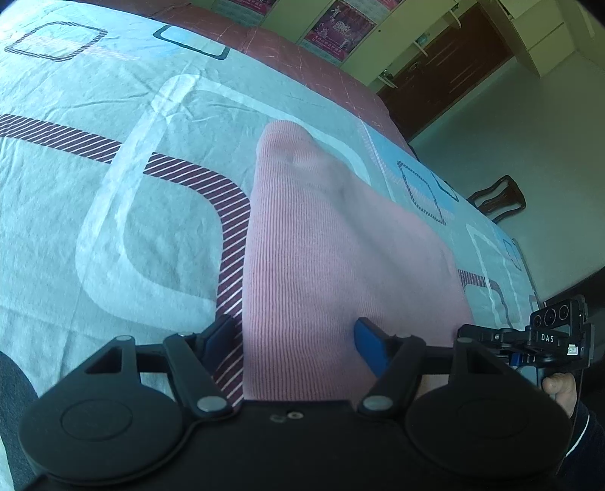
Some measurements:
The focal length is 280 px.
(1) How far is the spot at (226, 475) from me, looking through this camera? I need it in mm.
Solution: 38 mm
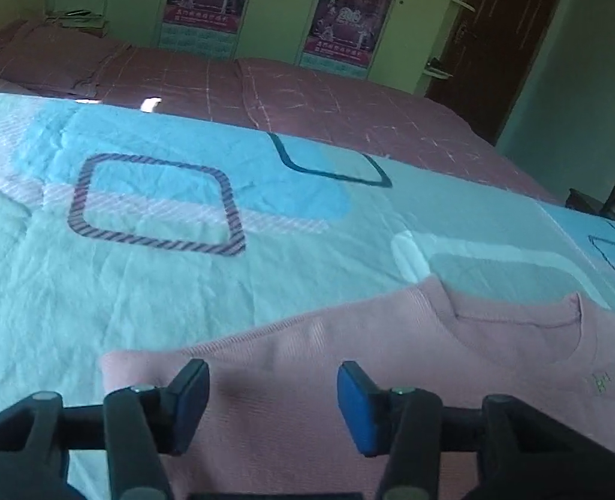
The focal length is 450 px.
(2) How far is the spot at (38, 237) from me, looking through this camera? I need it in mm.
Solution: 208 mm
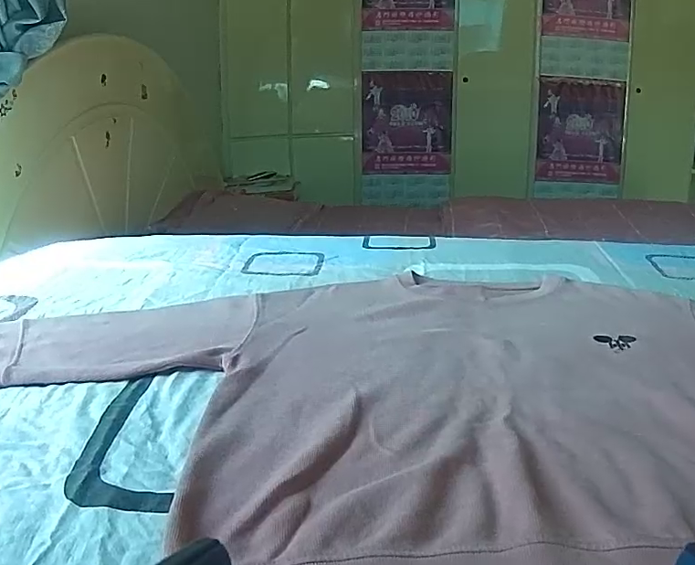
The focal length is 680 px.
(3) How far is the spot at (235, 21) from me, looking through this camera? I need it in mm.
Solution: 2853 mm
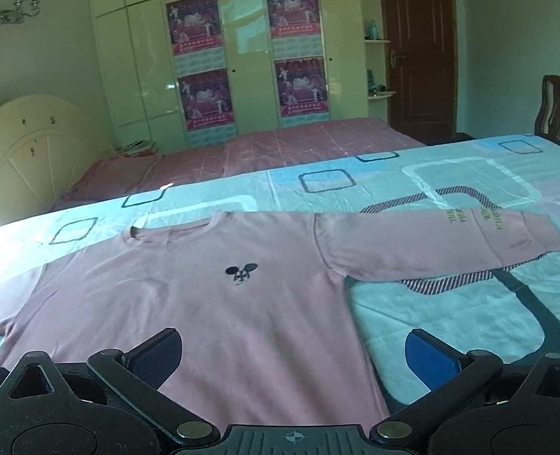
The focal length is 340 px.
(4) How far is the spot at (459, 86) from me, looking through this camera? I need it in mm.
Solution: 2994 mm
